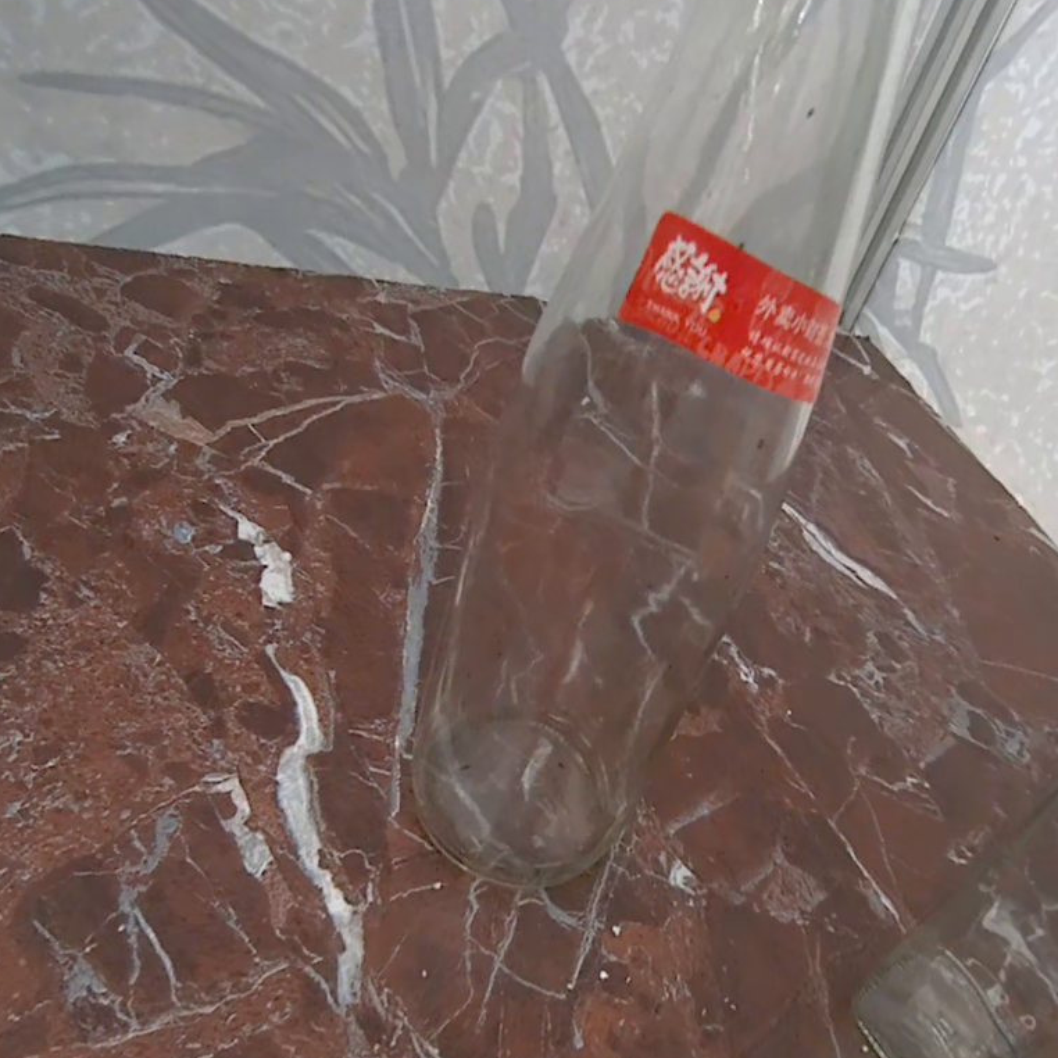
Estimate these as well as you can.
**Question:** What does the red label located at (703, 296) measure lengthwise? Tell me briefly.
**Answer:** Around 42mm long.

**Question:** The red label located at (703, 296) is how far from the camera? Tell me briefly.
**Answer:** Maybe 181mm.

